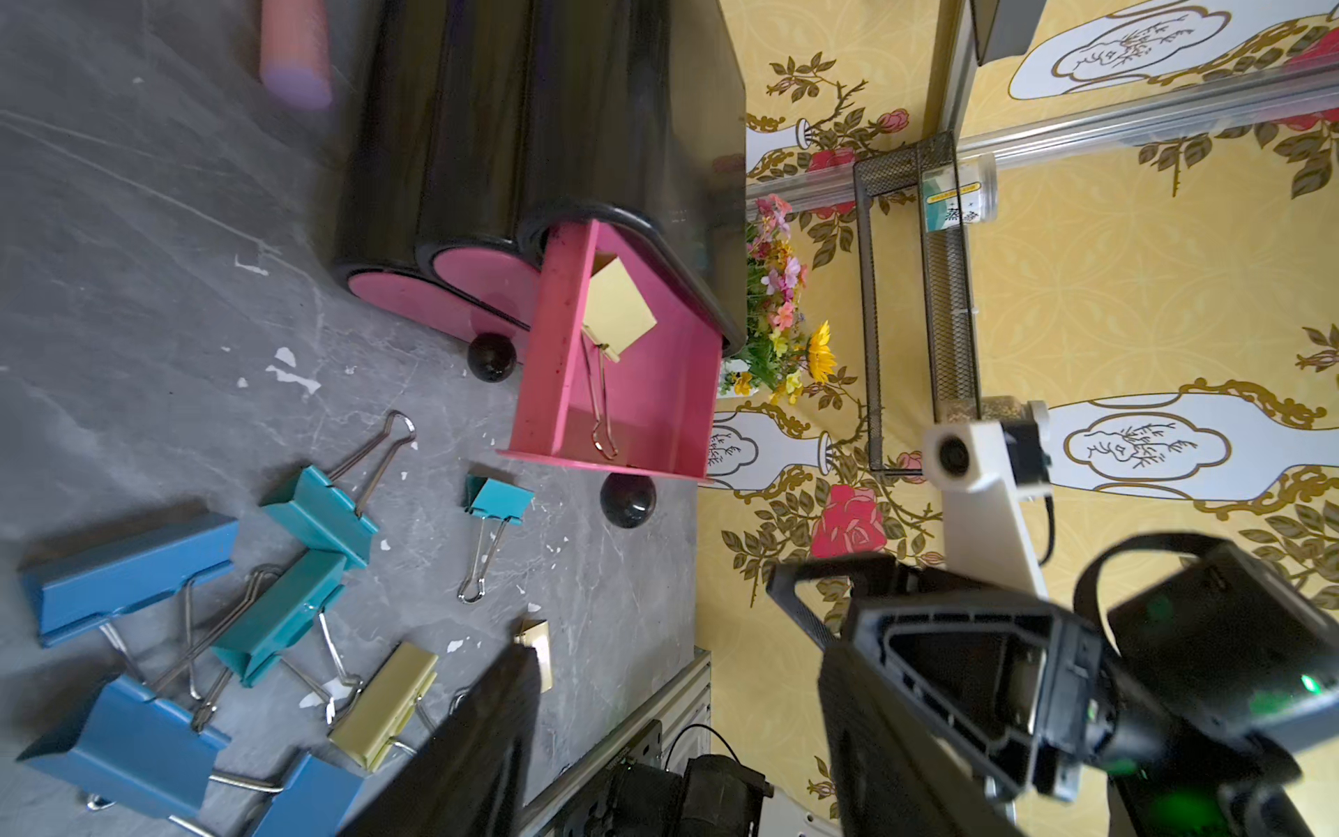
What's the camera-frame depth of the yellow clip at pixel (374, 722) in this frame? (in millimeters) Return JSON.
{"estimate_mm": 240}

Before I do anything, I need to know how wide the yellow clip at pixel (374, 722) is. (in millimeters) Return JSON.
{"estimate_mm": 28}

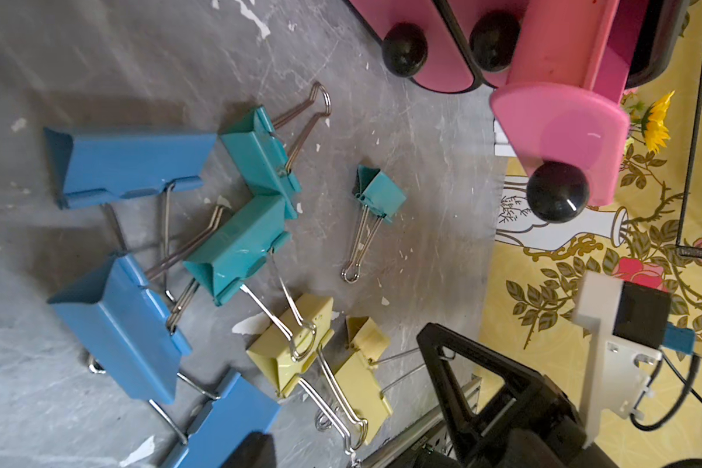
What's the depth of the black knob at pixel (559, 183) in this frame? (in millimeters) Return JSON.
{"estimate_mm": 194}

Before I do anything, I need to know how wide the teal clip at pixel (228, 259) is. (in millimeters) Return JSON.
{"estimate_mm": 27}

